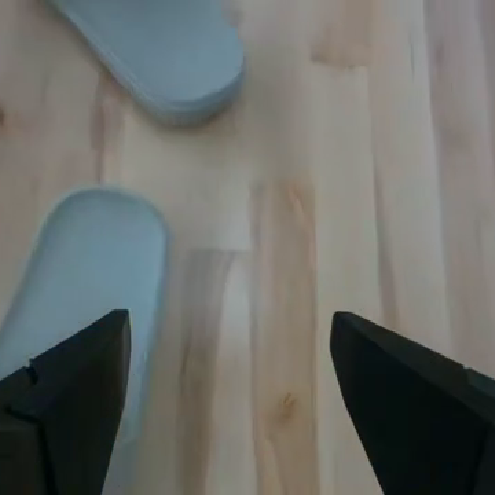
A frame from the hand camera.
> if the hand moves 20 cm straight ahead, does it still fall short of the grey-green slide at <98, 261>
(Y/N)
N
> Is the grey-green slide at <98, 261> left or right of the gripper, and by how much? Reply in plain English.
My estimate is 6.6 cm left.
